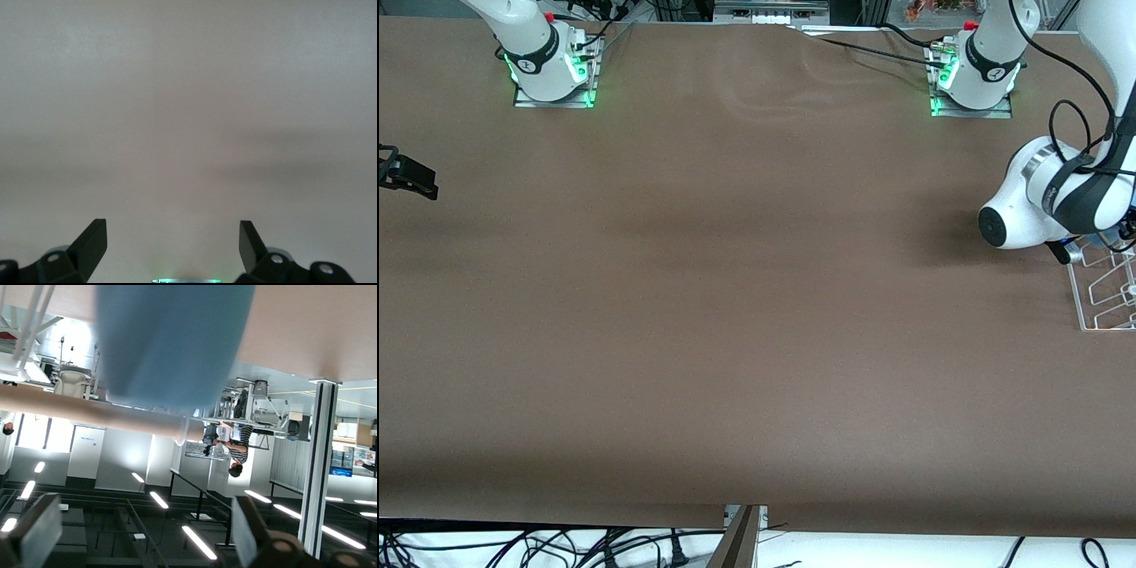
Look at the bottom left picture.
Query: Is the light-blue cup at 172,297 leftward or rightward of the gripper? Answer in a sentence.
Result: The light-blue cup at 172,297 lies to the gripper's right.
